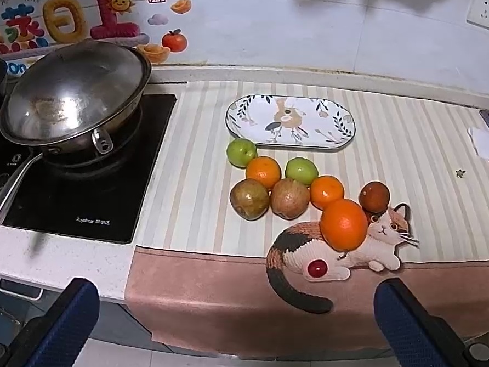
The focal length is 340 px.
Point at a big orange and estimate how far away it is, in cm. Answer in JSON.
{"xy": [343, 224], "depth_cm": 49.6}
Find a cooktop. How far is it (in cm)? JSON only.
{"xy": [46, 182], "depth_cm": 62.6}
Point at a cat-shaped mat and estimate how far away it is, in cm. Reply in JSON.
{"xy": [341, 257], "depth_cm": 52.3}
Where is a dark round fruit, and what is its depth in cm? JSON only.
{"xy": [374, 196], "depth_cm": 55.0}
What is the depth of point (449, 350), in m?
0.066
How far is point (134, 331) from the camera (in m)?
0.836
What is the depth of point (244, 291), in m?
0.495
